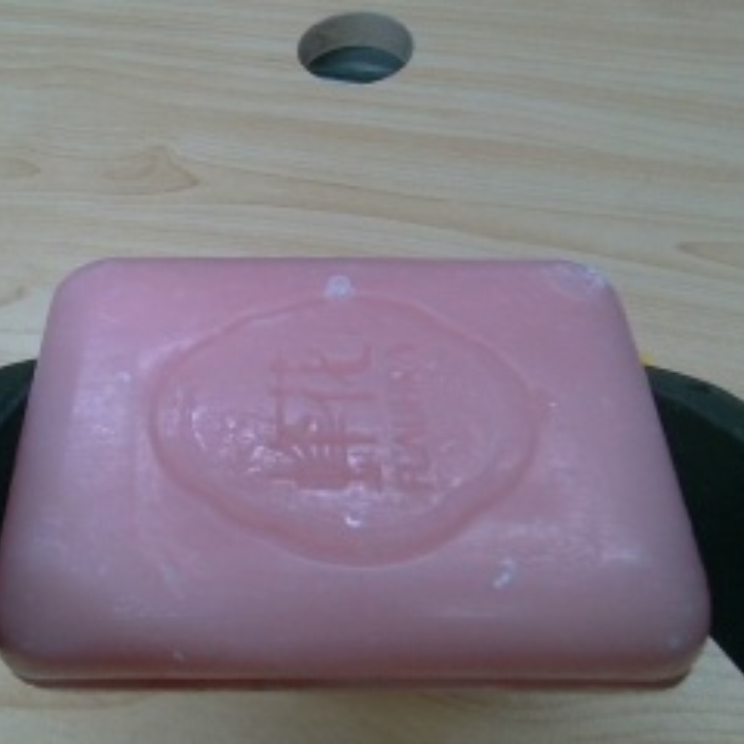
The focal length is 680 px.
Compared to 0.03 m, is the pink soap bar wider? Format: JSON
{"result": true}

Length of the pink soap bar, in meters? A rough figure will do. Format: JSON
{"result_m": 0.07}

